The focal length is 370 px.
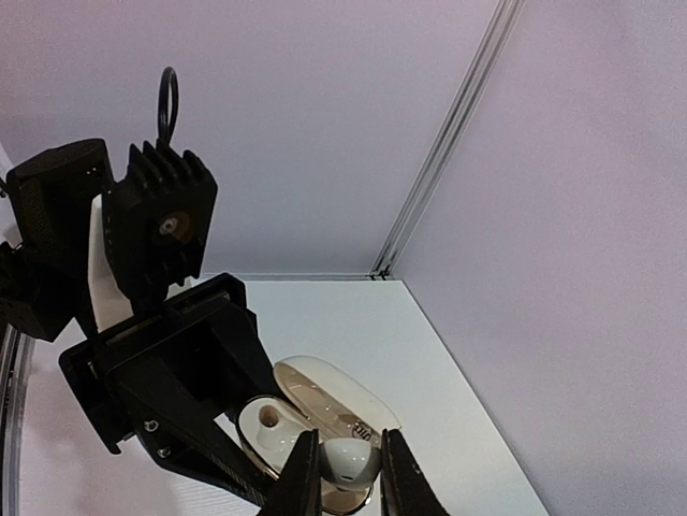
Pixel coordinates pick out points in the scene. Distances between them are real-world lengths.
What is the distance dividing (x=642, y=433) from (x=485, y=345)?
31.2 centimetres

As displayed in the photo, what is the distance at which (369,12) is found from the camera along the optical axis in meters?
0.469

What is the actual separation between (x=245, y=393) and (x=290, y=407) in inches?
1.37

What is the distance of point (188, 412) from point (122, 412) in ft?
0.167

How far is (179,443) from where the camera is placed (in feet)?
0.446

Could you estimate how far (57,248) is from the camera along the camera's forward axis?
0.155 metres

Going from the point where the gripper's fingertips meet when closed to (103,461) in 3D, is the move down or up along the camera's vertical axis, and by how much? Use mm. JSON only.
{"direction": "down", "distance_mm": 181}

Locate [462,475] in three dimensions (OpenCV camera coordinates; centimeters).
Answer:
(17.3, 32.4, 45.8)

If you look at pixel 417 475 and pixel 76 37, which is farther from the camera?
pixel 76 37

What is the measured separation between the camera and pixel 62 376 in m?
0.362

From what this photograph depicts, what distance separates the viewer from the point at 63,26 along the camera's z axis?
310mm

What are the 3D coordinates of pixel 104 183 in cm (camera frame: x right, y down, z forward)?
(-13.1, -4.0, 16.7)

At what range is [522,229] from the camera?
54.1 cm

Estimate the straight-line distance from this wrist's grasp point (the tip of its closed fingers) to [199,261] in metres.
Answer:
0.086

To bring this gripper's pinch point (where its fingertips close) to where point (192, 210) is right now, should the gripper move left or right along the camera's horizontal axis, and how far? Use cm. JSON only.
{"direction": "left", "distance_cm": 5.1}

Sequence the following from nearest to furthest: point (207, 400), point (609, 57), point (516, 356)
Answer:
point (207, 400) < point (609, 57) < point (516, 356)

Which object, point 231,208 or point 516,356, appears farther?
point 231,208

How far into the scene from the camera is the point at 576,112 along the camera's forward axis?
44.4 centimetres

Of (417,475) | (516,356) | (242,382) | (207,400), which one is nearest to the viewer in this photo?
(417,475)

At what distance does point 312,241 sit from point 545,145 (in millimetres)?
469

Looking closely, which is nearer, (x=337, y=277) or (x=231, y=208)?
(x=231, y=208)

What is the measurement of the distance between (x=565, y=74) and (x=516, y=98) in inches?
4.00

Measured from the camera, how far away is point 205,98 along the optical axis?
1.542 ft

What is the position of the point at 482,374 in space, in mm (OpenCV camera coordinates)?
(244, 209, 598)

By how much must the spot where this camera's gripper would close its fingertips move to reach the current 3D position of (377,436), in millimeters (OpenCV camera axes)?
(8, 0, 5)

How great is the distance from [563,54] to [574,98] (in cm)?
8.3

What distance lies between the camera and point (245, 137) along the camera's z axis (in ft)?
1.760
